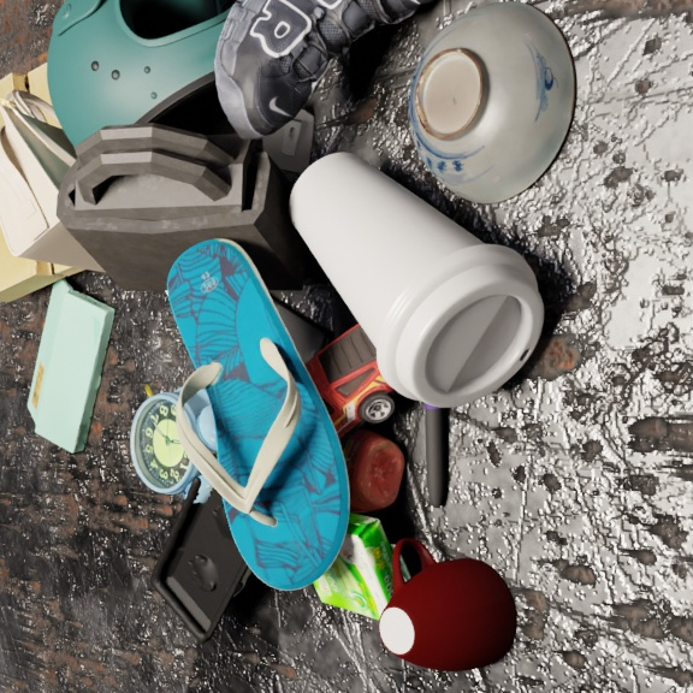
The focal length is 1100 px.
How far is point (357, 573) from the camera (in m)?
0.918
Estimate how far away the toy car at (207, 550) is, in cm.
105.8
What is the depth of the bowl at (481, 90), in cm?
83.0
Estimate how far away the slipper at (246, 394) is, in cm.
88.6
